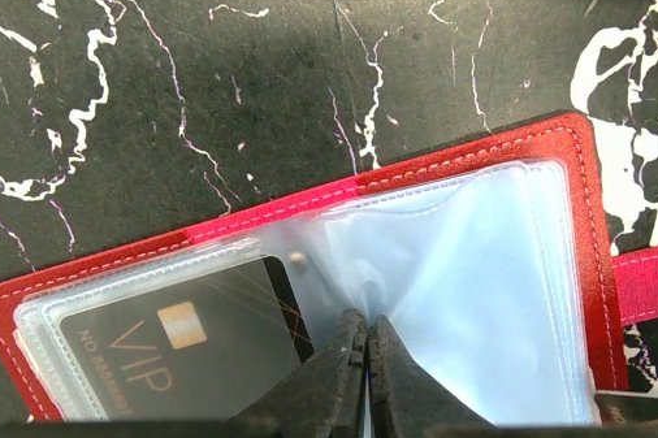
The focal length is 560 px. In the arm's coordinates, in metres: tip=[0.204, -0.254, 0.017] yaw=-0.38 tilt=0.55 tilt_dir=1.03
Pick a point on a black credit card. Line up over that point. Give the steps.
Black credit card: at (184, 350)
Going straight down, the gripper lands at: (364, 320)
Error right in the image ≈ -0.048 m
Error up in the image ≈ -0.005 m
Image right, in the arm's axes = (cos(yaw), sin(yaw)) = (cos(-0.38), sin(-0.38)) = (0.929, -0.371)
Image up, in the arm's axes = (-sin(yaw), cos(yaw)) = (0.371, 0.929)
Move = error right × image right + error up × image up = -0.048 × (0.929, -0.371) + (-0.005) × (0.371, 0.929) = (-0.046, 0.013) m
New position = tip + move = (0.204, -0.254) + (-0.046, 0.013) = (0.158, -0.241) m
Length of the move = √((-0.046)² + 0.013²) = 0.048 m
Lined up to begin with (within 0.02 m)? 0.048 ≥ 0.02, so no
